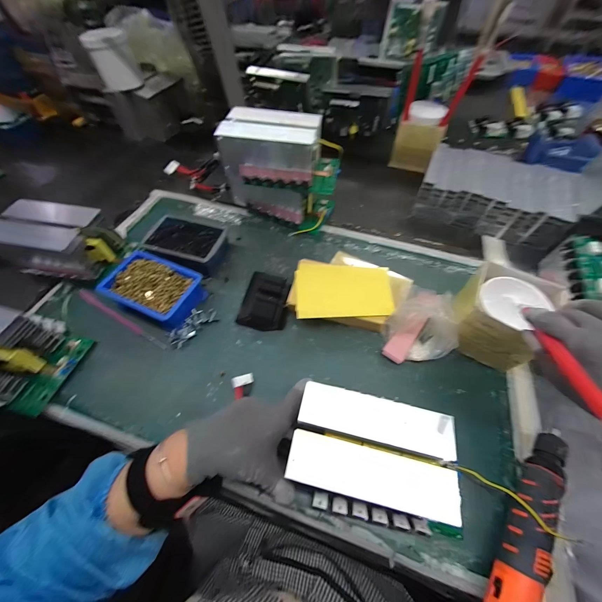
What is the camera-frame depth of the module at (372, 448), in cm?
30.5
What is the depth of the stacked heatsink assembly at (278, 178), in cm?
53.7
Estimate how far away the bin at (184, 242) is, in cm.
51.0
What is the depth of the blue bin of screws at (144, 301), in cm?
45.0
